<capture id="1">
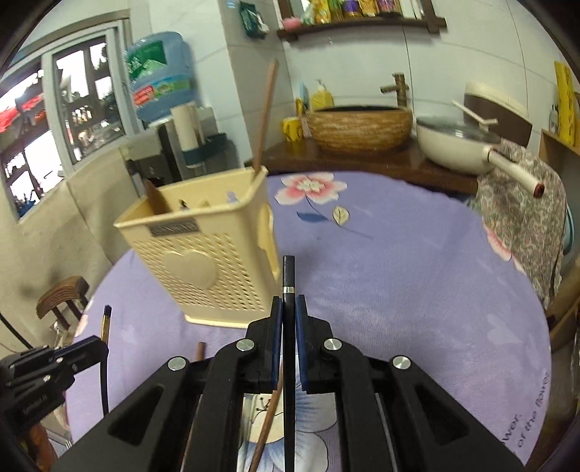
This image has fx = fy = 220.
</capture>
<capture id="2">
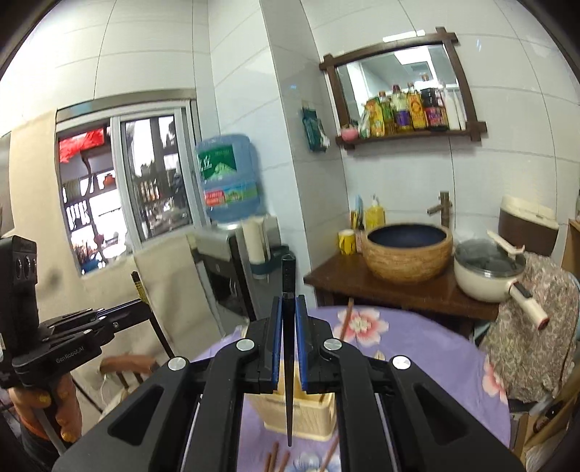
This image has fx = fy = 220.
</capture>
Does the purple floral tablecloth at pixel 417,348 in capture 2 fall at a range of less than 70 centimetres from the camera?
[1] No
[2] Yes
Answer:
2
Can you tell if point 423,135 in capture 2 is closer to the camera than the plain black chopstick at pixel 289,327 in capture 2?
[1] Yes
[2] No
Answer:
2
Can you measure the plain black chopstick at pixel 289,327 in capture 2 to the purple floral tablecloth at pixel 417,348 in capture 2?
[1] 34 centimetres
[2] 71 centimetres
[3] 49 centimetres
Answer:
3
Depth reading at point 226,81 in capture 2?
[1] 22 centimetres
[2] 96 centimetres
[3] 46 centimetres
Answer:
2
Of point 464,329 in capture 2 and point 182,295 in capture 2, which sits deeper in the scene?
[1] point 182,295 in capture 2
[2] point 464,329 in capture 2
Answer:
1
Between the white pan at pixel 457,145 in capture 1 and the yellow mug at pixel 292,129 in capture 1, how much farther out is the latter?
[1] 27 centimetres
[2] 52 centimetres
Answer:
2
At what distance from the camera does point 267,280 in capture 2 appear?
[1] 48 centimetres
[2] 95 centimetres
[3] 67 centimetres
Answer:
2
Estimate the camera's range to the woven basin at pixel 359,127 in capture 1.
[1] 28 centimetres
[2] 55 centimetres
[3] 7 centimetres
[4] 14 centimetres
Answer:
2
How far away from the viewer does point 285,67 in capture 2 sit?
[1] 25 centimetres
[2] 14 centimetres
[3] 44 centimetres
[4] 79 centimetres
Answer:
4
